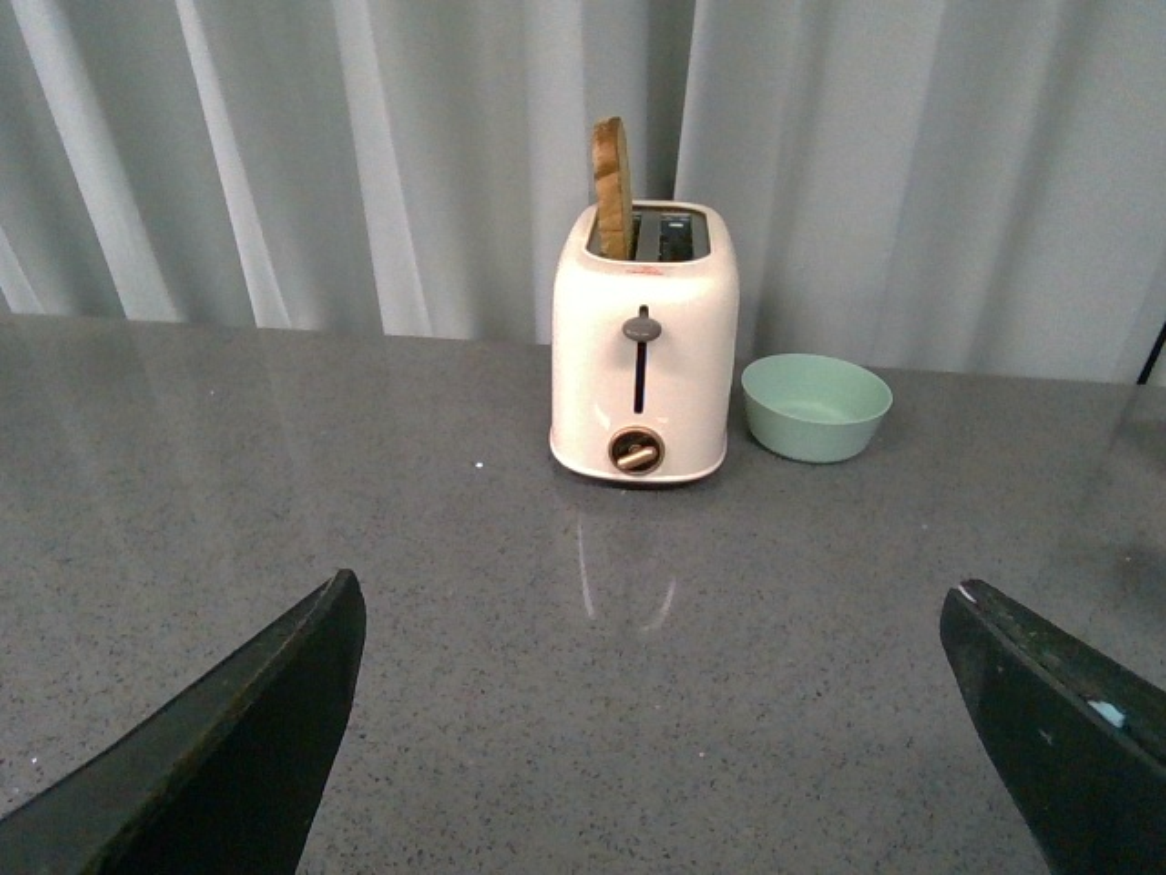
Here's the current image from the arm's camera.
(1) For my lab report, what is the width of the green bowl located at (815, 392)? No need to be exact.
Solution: 11 cm
